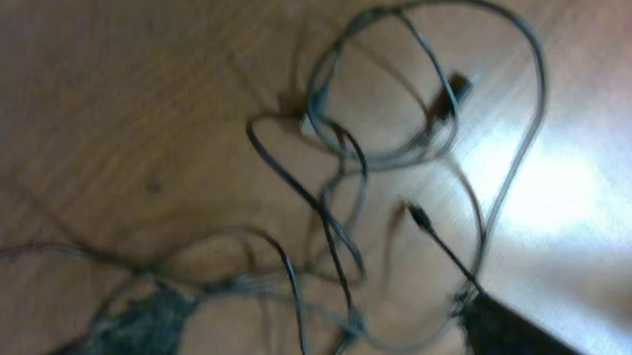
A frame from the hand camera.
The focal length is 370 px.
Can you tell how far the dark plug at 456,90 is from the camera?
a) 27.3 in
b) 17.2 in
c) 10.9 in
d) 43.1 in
c)

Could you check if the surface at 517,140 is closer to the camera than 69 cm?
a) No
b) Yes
b)

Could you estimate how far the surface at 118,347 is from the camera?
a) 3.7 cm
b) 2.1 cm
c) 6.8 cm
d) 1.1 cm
c)

